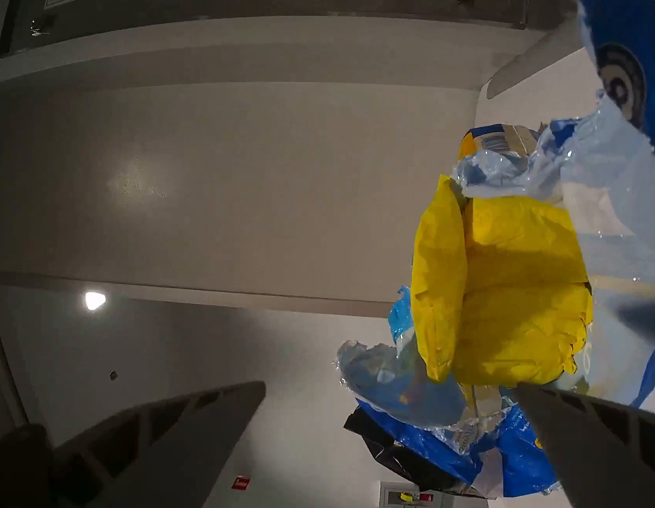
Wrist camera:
**Question:** In terms of depth, which comes first from the camera: the point at column 308, row 414 or the point at column 582, row 415?
**Answer:** point at column 582, row 415

**Question:** the point at column 401, row 225 further from lens than the point at column 307, row 412
Write 1 for yes and 0 for no.
**Answer:** 0

**Question:** I'd like to know which is nearer the camera: the point at column 61, row 77 or the point at column 250, row 439.
**Answer:** point at column 61, row 77

**Question:** What's the z-distance of the point at column 190, row 34 from the camera? I need it in cm. Leave out the unit.
**Answer:** 46.8

